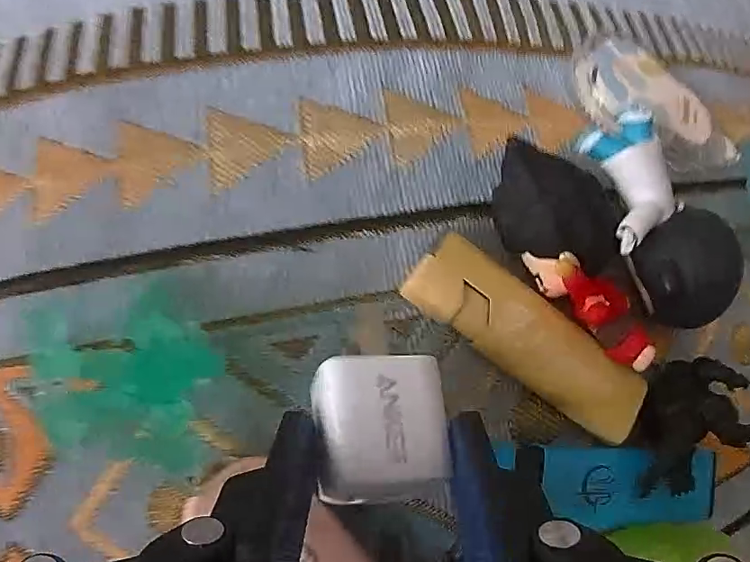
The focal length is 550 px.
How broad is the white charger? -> I'd say 27 millimeters.
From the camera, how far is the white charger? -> That's 115 millimeters.
